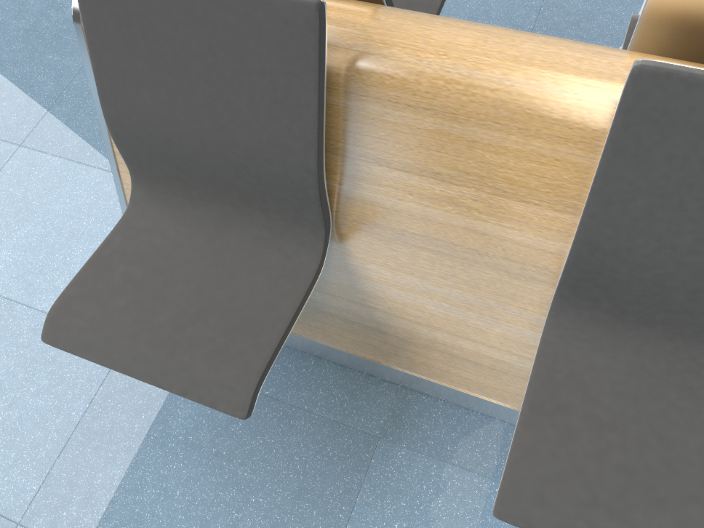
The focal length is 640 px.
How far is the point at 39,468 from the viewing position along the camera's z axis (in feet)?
5.29

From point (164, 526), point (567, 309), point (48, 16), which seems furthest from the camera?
point (48, 16)

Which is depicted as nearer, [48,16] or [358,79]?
[358,79]

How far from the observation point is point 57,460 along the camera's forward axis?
1.62m

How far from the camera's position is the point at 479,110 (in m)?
1.08

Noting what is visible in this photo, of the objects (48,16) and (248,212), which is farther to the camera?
(48,16)

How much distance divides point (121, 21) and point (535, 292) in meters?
0.93

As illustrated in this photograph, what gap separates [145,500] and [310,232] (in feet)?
2.53

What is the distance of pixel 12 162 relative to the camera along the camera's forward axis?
2133 mm

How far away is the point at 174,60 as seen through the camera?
118 cm

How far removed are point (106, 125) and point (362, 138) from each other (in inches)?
24.8

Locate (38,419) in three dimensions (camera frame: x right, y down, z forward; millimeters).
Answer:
(-809, 401, 1676)

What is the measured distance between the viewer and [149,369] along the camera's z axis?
4.20ft

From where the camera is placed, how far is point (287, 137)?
1.18 meters

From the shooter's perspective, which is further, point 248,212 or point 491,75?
point 248,212

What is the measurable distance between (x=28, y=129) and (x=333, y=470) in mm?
1572

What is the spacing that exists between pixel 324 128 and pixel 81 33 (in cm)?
57

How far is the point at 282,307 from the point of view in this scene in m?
1.32

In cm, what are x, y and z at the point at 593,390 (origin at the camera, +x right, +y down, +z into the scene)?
(44, 23, 118)

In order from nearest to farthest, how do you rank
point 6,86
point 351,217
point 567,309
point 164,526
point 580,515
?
point 580,515, point 567,309, point 351,217, point 164,526, point 6,86

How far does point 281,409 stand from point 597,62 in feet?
3.52

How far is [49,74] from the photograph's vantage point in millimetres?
2328

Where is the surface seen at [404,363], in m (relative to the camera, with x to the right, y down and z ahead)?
(0.13, 0.24, 1.57)
